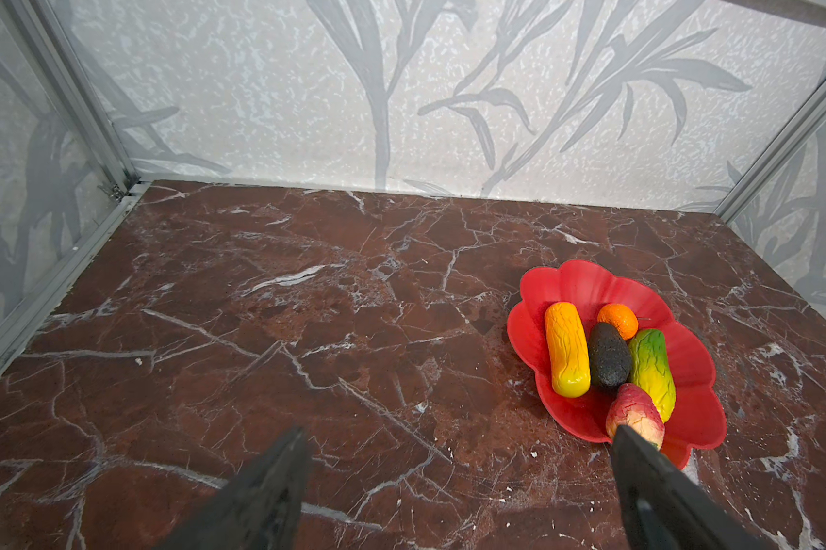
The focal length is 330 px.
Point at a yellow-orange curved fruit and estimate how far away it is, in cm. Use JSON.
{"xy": [565, 348], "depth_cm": 38.5}
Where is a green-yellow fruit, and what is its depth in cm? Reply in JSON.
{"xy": [651, 367], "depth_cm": 37.5}
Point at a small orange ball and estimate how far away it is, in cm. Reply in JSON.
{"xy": [617, 319], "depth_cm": 42.3}
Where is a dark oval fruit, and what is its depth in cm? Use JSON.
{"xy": [608, 355], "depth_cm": 37.5}
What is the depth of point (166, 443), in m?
0.282
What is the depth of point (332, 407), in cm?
32.7
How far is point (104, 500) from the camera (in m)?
0.251
